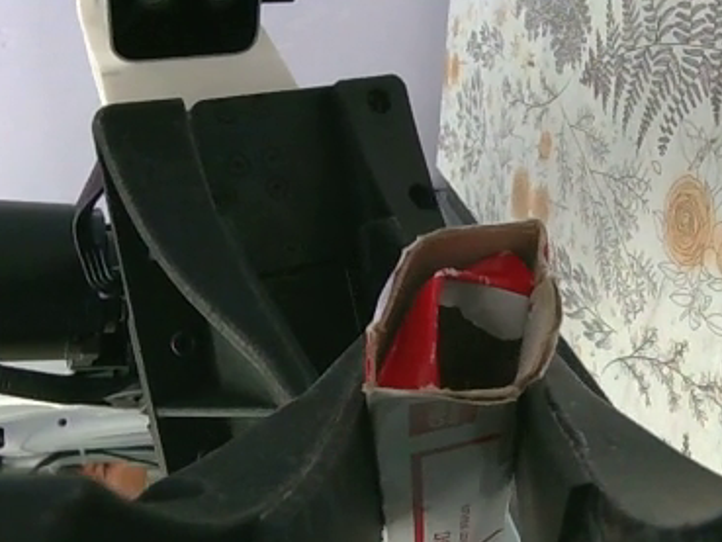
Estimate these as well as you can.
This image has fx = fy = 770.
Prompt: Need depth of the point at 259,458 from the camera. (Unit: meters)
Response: Roughly 0.085 meters from the viewpoint.

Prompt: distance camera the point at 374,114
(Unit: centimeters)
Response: It's about 21.6 centimeters away.

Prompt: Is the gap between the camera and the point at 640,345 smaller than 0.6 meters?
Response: Yep

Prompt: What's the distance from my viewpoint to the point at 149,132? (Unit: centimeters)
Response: Looks like 19.3 centimeters.

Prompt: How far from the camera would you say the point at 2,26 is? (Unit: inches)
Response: Its depth is about 28.8 inches.

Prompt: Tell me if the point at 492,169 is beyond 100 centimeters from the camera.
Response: Nope

